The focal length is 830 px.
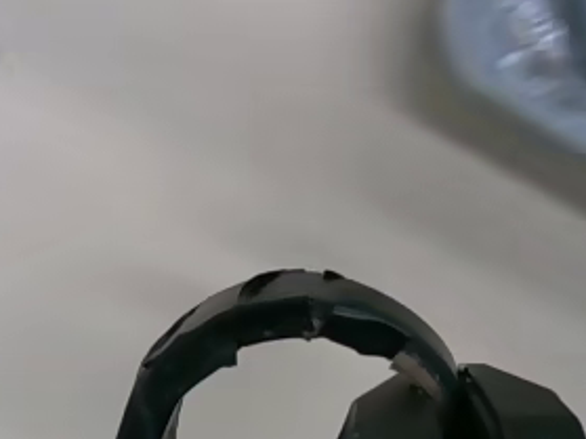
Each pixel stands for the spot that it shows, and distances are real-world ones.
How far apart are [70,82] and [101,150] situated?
0.047ft

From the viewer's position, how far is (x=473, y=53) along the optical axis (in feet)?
0.51

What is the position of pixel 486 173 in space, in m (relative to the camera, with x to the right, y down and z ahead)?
(0.039, -0.009, 0.168)

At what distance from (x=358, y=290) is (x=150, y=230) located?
0.09 meters

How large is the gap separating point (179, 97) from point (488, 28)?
0.205ft

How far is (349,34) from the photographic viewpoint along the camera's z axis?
0.17 metres

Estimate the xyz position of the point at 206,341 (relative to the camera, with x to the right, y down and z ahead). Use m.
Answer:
(-0.009, 0.013, 0.087)

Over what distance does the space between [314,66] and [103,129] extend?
4.5 centimetres

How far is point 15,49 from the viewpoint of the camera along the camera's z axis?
0.18 metres

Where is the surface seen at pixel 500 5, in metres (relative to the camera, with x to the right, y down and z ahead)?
(0.038, -0.039, 0.155)

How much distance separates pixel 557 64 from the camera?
0.522 ft

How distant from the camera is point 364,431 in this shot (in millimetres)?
78

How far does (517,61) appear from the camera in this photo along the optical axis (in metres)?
0.16

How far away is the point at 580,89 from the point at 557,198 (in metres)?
0.02

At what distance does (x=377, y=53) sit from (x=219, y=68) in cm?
3.1

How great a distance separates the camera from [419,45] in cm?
16.8

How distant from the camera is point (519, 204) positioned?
0.17 metres

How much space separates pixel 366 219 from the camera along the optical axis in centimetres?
17.2
